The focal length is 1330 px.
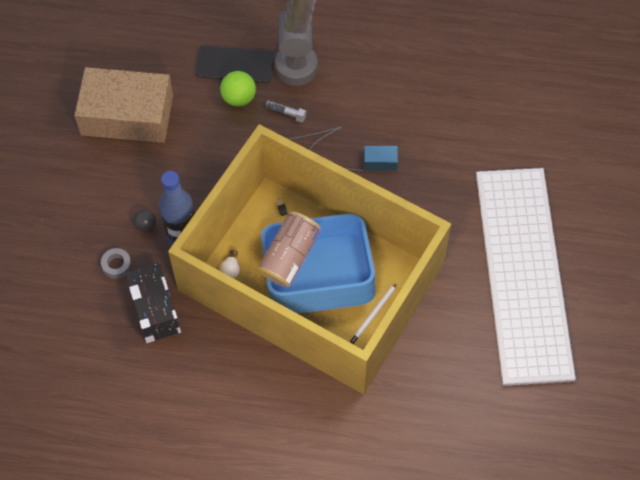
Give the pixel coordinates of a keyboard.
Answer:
(524, 278)

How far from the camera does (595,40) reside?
2.721 m

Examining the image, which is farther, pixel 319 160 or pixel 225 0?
pixel 225 0

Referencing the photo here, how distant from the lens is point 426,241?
2.429 m

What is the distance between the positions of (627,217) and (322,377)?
2.186ft

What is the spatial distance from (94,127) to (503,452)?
998 mm

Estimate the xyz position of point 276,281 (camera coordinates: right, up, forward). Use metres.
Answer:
(-0.077, -0.074, 2.361)

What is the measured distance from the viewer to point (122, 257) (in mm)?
2500

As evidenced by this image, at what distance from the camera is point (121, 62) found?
270.4 cm

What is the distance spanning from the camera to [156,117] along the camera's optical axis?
100.72 inches

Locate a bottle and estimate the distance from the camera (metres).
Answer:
(174,207), 2.376 metres

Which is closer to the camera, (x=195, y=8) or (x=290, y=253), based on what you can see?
(x=290, y=253)

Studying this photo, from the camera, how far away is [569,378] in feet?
7.833

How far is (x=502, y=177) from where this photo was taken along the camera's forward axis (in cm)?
256.4

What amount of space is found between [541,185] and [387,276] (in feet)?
1.154

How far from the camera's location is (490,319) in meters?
2.453

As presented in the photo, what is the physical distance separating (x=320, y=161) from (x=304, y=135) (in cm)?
22.9

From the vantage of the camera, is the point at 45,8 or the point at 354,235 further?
the point at 45,8

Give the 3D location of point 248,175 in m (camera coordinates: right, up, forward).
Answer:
(-0.133, 0.120, 2.483)
